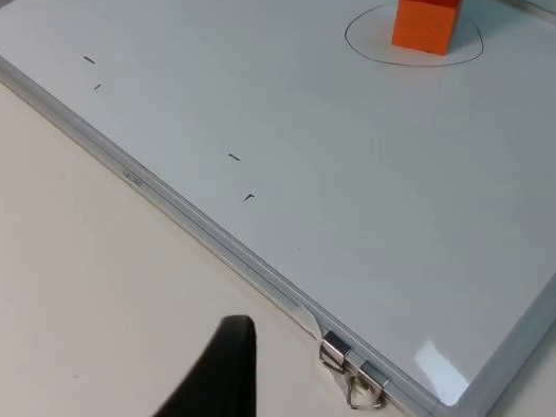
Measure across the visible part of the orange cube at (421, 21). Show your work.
Actual size ≈ 4.9 cm
Edge pixels: (396, 17), (454, 27)
Apparent size = √((454 − 396)² + (27 − 17)²) = 59 px
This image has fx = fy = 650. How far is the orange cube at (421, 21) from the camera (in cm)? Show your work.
Distance = focal length × actual size ÷ apparent size = 650 × 4.9 ÷ 59 = 54.0 cm
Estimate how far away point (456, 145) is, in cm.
51.3
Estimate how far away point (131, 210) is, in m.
0.492
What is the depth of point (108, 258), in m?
0.465
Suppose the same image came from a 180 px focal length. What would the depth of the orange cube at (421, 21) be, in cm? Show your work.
Distance = focal length × actual size ÷ apparent size = 180 × 4.9 ÷ 59 = 14.9 cm
